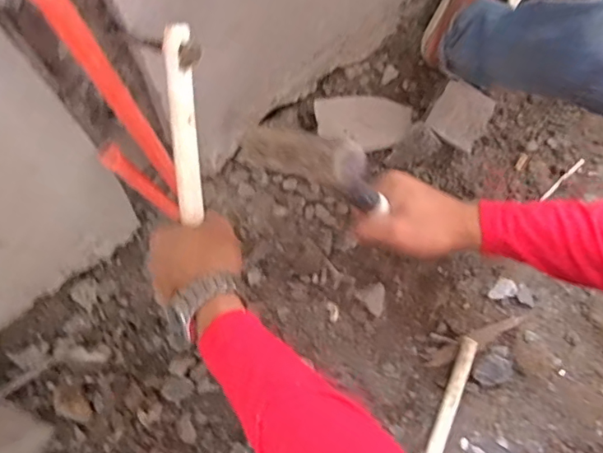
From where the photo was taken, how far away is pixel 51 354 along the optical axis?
0.712 m

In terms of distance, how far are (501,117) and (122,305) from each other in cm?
66.2

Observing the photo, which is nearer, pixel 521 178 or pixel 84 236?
pixel 84 236

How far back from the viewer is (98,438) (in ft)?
2.306

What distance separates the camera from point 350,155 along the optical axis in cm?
34.3

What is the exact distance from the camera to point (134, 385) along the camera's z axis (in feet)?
2.377

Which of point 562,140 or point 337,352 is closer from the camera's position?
point 337,352

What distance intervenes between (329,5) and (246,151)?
24.5 cm

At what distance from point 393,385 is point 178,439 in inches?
11.98

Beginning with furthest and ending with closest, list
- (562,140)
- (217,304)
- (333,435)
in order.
(562,140)
(217,304)
(333,435)

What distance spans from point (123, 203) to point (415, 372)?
18.33 inches

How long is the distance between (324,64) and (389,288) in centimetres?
35.4

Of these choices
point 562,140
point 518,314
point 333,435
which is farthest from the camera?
point 562,140

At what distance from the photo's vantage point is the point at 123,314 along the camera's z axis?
743 millimetres

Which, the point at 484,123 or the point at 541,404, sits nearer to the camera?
the point at 541,404

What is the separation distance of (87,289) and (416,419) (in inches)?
19.58

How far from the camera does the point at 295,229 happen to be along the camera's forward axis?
2.620 ft

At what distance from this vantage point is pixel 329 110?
79.8cm

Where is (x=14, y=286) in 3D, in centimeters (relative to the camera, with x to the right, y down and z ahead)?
(-34.8, 7.2, 63.6)

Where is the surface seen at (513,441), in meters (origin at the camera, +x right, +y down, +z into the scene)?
(0.291, 0.293, 0.713)

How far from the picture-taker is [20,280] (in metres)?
0.639

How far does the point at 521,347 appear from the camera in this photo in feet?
2.451

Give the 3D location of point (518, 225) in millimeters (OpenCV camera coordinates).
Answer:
(177, -1, 425)
